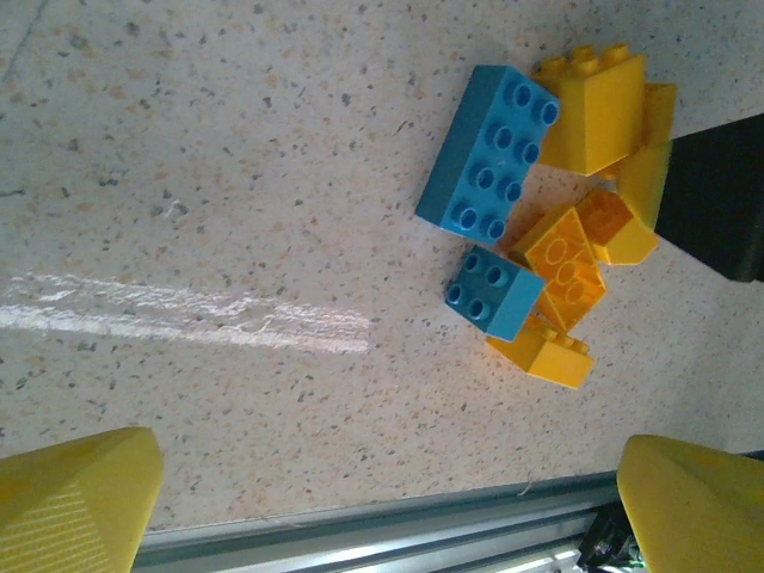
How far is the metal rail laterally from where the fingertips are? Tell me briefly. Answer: Best guess: 1.7 centimeters to the left.
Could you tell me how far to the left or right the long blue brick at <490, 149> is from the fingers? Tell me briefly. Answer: Roughly 3.8 centimeters to the right.
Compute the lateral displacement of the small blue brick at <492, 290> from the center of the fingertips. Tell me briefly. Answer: Looks like 4.4 centimeters to the right.
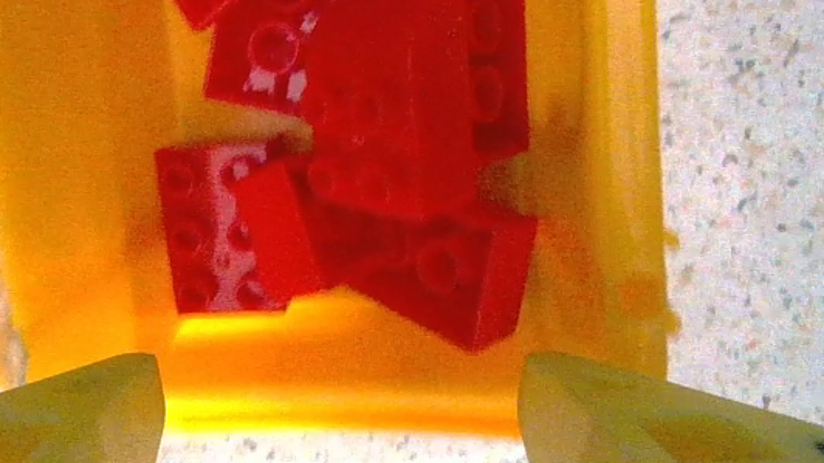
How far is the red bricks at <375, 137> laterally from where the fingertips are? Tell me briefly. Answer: Best guess: 0.8 centimeters to the right.
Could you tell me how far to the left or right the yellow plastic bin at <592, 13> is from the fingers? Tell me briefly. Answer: Roughly 4.1 centimeters to the right.
